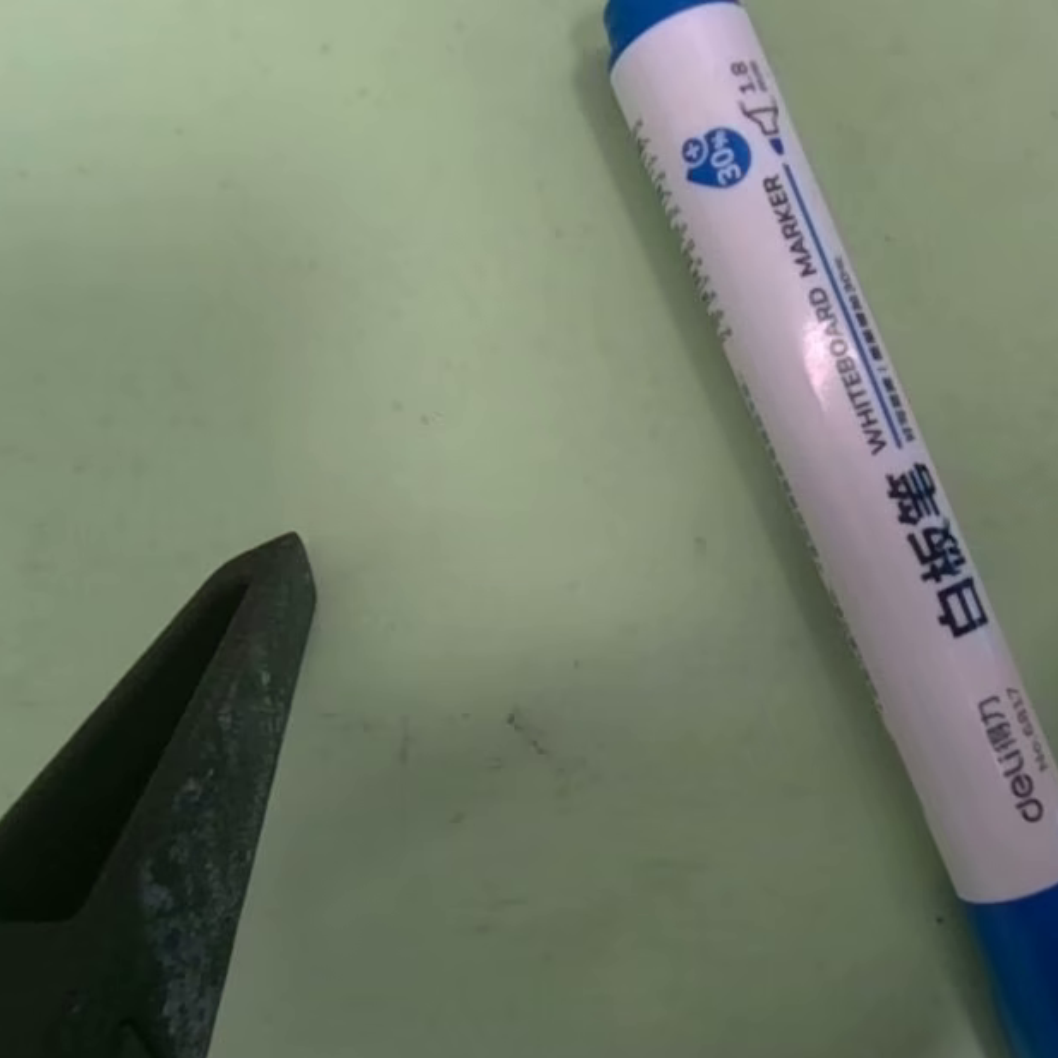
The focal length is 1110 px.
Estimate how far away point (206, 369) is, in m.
0.13
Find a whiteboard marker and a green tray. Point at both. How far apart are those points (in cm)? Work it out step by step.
Whiteboard marker: at (686, 66), depth ≈ 11.4 cm
Green tray: at (62, 294), depth ≈ 12.6 cm
Difference across the image ≈ 7.4 cm
Depth difference = 12.6 - 11.4 = 1.2 cm
Total distance = √(difference across the image² + depth difference²) = √(7.4² + 1.2²) = 7.5 cm
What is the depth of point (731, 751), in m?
0.13
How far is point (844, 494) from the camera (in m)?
0.12
